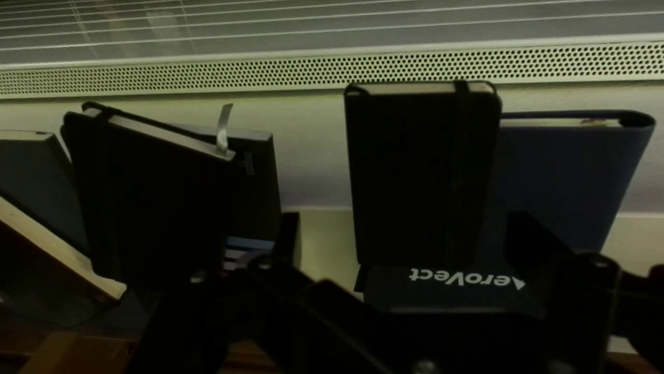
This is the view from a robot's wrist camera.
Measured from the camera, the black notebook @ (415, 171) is 18.5cm away.
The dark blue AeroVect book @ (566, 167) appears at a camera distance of 18.9cm.
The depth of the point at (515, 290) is 24.6cm.
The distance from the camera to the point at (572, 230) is 21.1cm.
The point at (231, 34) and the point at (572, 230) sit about 40.5cm from each other.
